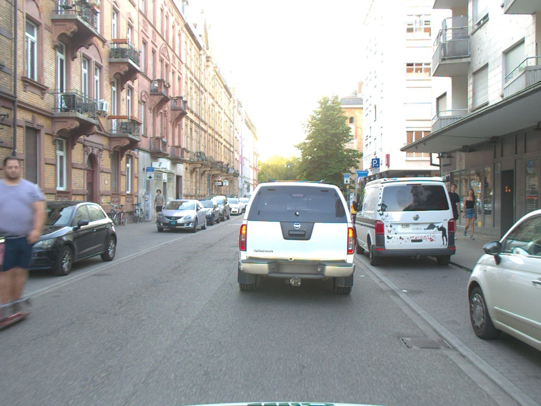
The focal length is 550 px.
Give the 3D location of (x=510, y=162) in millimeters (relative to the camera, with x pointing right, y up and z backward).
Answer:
(7957, 1290, -18200)

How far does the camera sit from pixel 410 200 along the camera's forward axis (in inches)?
488

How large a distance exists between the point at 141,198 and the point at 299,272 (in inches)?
1042

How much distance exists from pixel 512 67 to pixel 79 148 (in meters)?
17.1

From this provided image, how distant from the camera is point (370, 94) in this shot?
5072 centimetres

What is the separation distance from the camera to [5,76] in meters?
17.4

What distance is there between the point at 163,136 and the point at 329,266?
30.5 meters

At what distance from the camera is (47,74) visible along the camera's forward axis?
66.8ft

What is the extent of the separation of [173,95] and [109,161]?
16.4 metres

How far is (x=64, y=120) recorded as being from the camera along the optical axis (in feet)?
68.3

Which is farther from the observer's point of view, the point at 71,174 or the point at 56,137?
the point at 71,174

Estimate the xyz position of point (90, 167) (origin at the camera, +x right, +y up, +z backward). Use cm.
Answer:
(-842, 155, -2537)

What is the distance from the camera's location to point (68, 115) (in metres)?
20.7

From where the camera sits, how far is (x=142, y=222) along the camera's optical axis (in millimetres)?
31744

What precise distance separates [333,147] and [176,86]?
23.0 metres

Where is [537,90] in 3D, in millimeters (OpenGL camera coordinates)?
(5751, 2310, -11833)

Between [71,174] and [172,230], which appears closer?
[71,174]

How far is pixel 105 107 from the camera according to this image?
25.9 metres

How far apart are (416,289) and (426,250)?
276 cm

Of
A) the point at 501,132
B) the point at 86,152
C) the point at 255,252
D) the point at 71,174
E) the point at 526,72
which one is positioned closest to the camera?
the point at 255,252

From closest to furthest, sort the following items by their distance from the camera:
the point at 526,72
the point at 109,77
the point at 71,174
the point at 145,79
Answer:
the point at 526,72, the point at 71,174, the point at 109,77, the point at 145,79

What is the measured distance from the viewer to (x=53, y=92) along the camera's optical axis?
820 inches

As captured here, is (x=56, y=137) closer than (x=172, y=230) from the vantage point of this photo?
Yes
